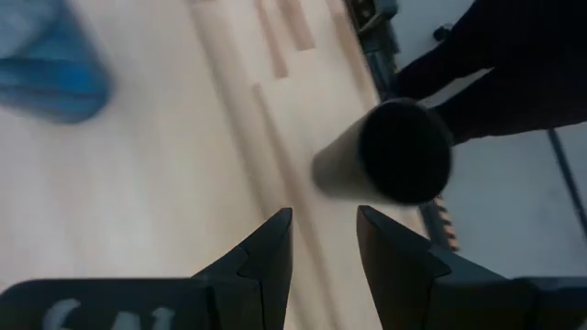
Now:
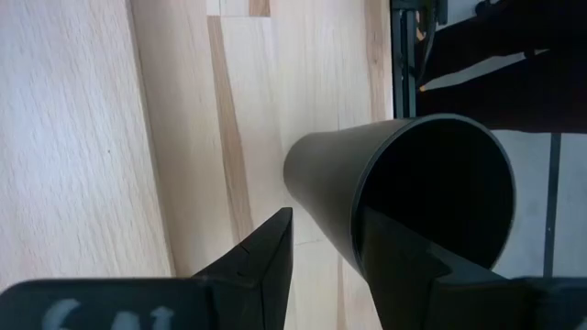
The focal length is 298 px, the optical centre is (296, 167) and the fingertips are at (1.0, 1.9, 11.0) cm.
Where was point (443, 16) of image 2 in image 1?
[397, 48]
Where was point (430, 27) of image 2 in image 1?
[391, 57]
